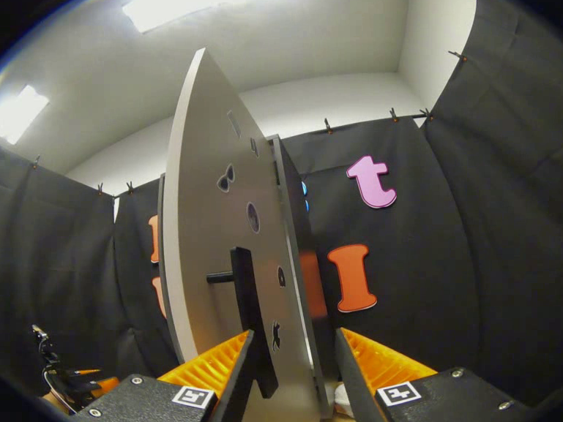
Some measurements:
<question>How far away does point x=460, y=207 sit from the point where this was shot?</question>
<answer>about 89.2 cm</answer>
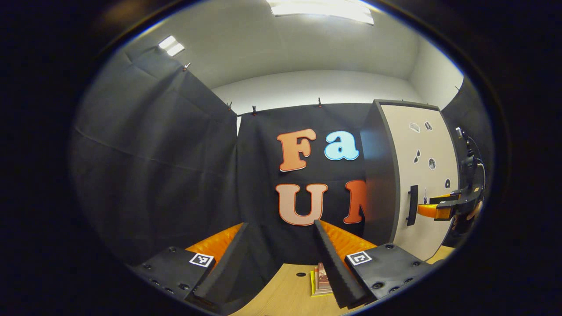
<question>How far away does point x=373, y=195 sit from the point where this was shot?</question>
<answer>about 51.4 cm</answer>
